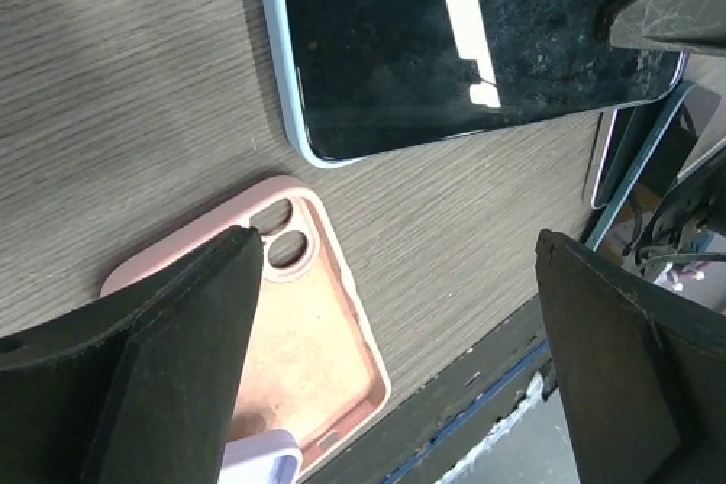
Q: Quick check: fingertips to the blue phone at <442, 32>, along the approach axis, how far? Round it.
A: Roughly 7 centimetres ahead of the tips.
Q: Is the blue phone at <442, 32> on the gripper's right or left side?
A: The blue phone at <442, 32>? right.
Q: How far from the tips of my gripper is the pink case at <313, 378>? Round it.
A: I'd put it at 13 centimetres.
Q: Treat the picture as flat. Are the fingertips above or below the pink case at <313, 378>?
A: The fingertips appear above the pink case at <313, 378> in the picture.
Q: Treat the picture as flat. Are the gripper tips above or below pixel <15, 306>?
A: The gripper tips appear above pixel <15, 306> in the picture.
